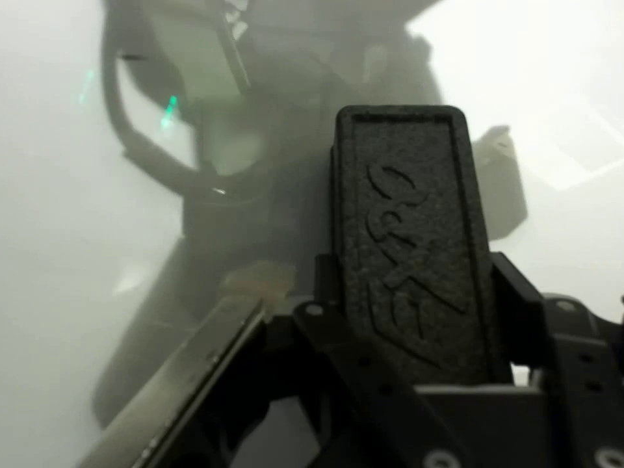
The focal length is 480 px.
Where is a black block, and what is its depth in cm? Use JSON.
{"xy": [408, 195], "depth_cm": 16.9}
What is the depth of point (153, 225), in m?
0.198
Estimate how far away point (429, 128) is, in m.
0.180
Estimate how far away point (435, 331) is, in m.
0.144
